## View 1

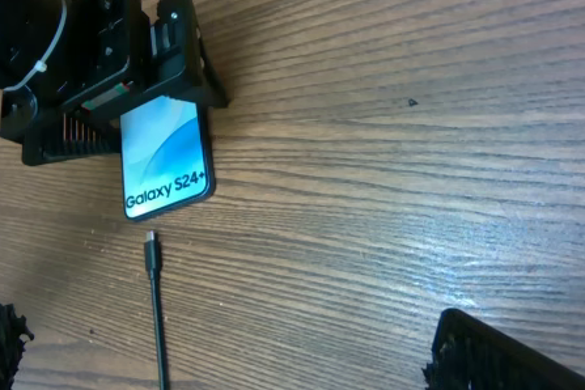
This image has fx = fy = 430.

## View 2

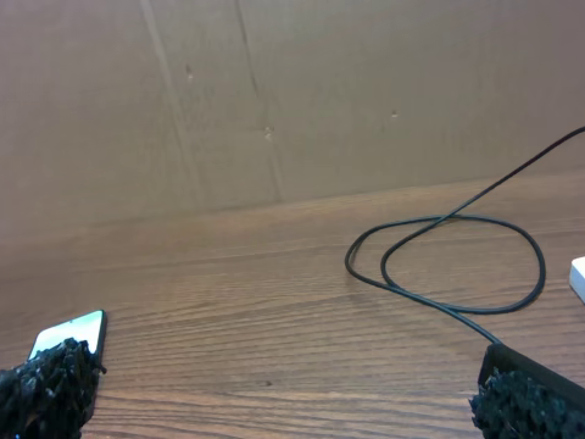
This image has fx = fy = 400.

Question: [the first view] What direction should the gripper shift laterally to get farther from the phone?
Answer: Right.

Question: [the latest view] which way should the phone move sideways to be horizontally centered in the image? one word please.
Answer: Right.

